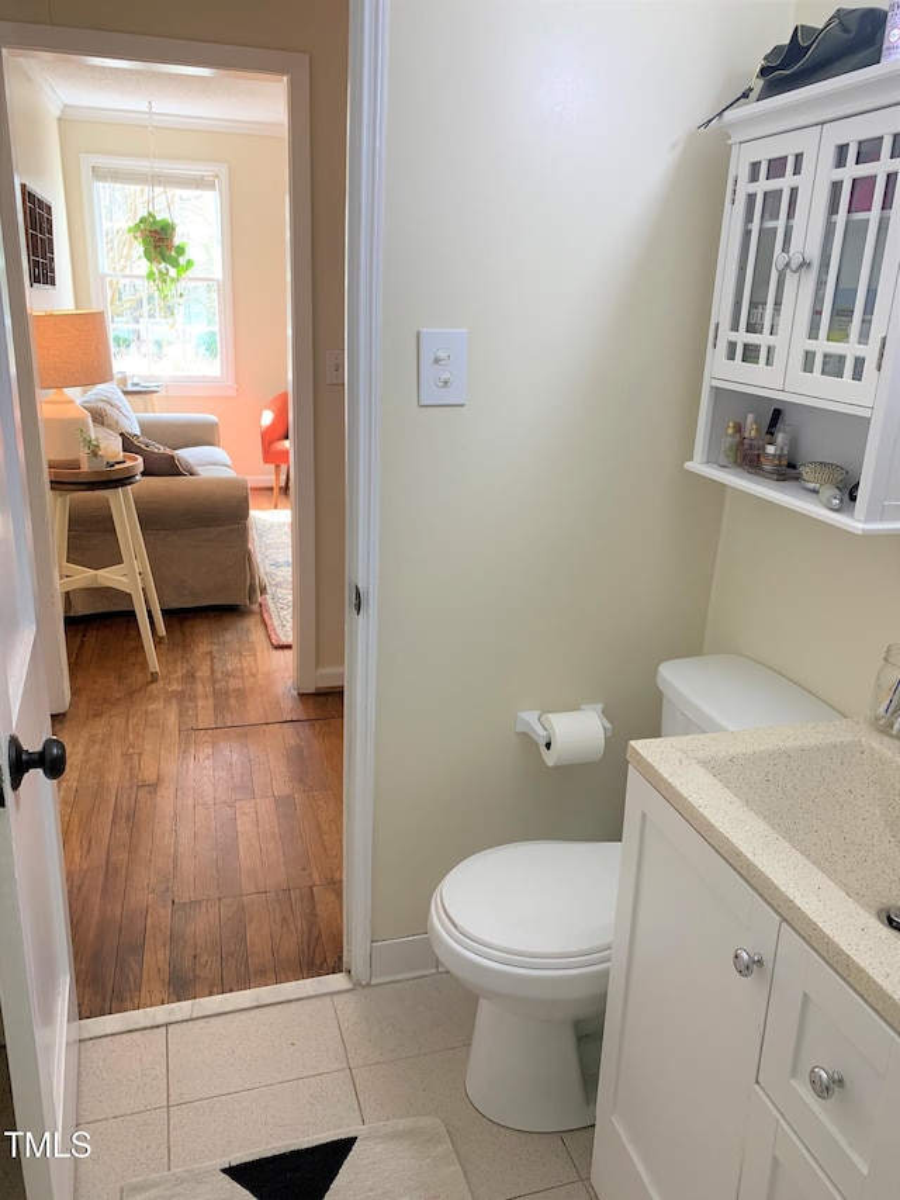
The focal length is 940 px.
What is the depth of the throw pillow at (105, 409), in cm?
469.5
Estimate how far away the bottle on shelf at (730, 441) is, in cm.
176.1
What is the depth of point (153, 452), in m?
4.199
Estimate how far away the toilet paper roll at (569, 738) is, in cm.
193.1
